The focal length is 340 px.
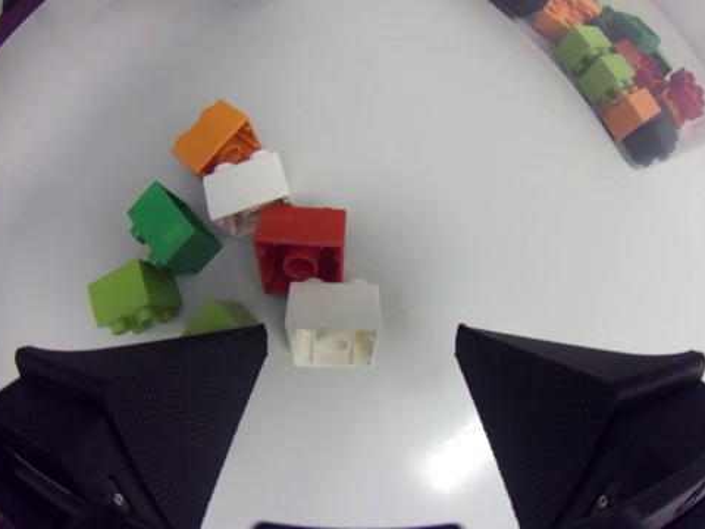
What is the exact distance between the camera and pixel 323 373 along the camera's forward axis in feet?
0.458

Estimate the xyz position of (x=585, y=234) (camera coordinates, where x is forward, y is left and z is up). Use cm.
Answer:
(15.2, -12.9, 1.5)

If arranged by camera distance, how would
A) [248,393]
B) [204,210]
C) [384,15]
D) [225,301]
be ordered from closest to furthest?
[248,393], [225,301], [204,210], [384,15]

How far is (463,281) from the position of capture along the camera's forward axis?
147mm

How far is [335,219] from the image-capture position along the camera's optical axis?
0.119m

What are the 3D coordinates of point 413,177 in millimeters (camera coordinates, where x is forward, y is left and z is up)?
(153, -29, 41)

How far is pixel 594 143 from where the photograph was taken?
0.162 meters

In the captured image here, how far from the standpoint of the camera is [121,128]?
0.506 ft

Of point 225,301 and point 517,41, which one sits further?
point 517,41

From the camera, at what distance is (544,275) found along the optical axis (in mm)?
148

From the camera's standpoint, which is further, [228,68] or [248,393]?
[228,68]

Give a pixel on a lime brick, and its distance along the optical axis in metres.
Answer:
(137, 294), 0.111 metres

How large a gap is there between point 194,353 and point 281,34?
0.187 m

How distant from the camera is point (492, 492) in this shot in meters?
0.131

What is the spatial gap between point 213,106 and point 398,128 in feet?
0.295

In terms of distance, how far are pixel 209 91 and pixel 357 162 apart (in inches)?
3.81

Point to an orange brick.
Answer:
[216,138]

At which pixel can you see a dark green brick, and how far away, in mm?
(174, 225), 115 mm

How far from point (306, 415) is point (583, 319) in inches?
5.82

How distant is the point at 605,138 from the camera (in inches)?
6.41
